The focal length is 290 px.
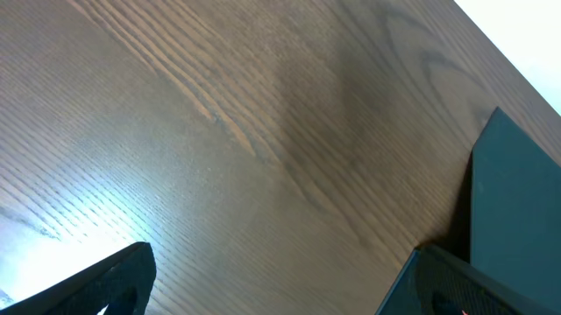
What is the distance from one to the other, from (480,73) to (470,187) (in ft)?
0.536

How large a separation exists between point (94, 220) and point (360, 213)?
289 mm

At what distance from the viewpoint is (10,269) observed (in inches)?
10.31

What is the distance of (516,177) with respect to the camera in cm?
40.5

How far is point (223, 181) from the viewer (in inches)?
12.22

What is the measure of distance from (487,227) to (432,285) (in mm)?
392

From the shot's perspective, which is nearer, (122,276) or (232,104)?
(122,276)

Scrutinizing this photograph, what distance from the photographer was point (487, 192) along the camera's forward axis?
1.285 ft

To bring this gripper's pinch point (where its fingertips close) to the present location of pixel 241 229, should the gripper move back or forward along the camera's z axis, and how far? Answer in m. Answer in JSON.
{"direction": "forward", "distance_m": 0.217}

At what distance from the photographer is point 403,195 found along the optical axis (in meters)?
0.362

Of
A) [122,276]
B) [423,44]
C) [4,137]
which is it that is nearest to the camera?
[122,276]

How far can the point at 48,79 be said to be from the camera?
0.900 ft

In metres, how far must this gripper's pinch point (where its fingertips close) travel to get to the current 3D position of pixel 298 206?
0.235

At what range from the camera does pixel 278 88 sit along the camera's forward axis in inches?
12.98

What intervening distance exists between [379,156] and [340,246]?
0.398ft

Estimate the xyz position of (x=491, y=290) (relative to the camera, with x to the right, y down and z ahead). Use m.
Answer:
(0.046, 0.030, 0.062)

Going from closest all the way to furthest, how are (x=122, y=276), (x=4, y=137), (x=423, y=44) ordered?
1. (x=122, y=276)
2. (x=4, y=137)
3. (x=423, y=44)

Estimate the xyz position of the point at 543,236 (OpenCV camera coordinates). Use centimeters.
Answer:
(38.3, 11.6, 41.3)

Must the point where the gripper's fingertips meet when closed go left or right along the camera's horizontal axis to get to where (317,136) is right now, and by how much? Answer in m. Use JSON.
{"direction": "right", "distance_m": 0.042}

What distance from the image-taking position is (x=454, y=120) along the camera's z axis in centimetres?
38.7

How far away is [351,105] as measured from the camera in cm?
35.1

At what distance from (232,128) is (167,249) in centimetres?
14.5

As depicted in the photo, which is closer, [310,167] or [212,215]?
[212,215]

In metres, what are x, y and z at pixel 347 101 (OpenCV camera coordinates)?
(0.079, -0.070, 0.350)

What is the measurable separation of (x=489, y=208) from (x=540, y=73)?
21.4cm

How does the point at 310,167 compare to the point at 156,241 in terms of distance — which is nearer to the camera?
the point at 156,241

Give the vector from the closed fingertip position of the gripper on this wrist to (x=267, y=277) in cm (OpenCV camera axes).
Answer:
(-1.6, 10.0, 22.2)
